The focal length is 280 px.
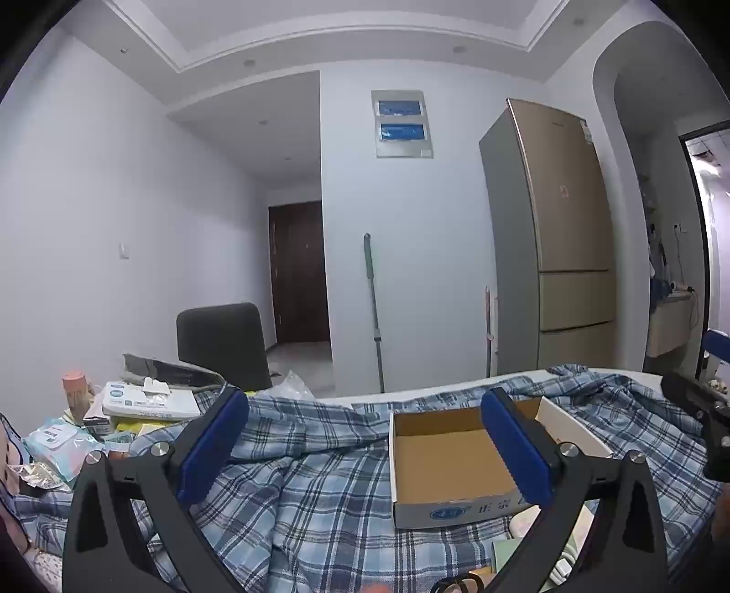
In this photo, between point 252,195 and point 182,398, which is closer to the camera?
point 182,398

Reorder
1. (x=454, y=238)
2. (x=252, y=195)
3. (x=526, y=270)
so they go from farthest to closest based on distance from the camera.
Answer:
(x=252, y=195) > (x=454, y=238) > (x=526, y=270)

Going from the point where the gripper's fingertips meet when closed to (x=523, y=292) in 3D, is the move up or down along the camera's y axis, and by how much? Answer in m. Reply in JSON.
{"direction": "up", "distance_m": 0.109}

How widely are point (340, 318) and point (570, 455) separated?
145.0 cm

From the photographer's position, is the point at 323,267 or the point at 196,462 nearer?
the point at 196,462

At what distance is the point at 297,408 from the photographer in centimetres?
37.0

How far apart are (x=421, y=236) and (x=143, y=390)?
1.40 m

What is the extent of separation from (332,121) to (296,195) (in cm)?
279.6

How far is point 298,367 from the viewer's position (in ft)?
10.32

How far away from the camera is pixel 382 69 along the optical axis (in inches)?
52.77

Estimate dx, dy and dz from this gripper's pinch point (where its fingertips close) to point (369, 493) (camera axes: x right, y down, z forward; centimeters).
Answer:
(0.6, 16.9, 12.9)

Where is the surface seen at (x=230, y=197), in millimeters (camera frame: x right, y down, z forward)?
(-1538, -1260, 2765)

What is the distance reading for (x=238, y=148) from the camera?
243.9 cm

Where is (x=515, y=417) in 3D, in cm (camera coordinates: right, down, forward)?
(5.4, 3.9, 8.4)

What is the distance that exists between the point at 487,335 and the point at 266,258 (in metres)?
3.58

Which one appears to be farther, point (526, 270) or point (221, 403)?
point (526, 270)

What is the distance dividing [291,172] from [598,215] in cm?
360.9

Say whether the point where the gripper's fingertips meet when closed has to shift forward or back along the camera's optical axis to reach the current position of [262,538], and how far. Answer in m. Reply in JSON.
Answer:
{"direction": "forward", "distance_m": 0.038}

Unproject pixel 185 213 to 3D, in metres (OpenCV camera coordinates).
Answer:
(-1.522, -0.803, 1.936)

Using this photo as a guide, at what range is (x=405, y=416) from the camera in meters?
0.37

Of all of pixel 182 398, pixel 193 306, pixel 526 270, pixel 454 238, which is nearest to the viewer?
pixel 182 398

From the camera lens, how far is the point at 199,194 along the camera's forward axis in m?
2.11

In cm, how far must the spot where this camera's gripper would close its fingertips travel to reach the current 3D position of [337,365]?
142.3

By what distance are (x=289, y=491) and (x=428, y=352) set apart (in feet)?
4.32

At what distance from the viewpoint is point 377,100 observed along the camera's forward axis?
1.37m

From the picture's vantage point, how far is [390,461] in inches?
10.04

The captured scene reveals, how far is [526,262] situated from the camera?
1.09 metres
